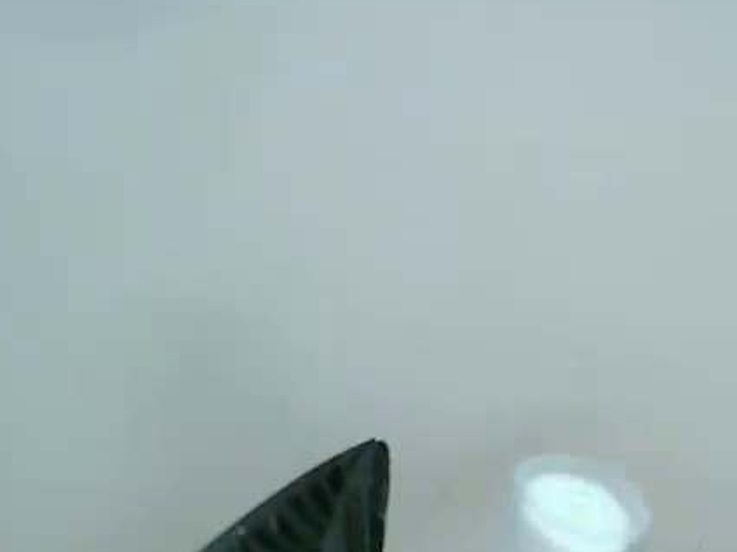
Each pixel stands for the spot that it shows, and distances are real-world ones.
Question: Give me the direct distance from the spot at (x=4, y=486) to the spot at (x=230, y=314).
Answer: 11 cm

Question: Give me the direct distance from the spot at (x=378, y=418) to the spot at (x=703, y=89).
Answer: 14 cm

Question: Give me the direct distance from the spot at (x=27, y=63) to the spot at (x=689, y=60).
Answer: 17 cm

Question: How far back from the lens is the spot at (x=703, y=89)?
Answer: 20 cm

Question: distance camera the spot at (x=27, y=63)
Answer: 21 cm

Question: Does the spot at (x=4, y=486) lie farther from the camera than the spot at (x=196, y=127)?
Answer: yes

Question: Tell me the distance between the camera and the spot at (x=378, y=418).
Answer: 25 cm

